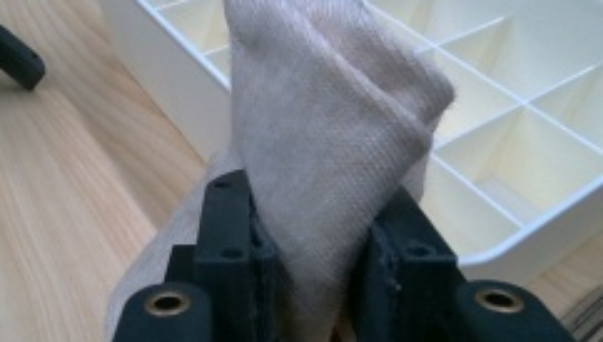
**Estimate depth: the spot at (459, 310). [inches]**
2.6 in

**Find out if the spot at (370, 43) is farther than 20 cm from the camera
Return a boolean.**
False

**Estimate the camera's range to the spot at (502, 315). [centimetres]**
6.6 cm

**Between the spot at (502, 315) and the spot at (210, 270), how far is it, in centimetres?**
3.6 cm

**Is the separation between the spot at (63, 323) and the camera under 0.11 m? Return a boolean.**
False

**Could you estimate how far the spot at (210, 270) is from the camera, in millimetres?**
70 mm

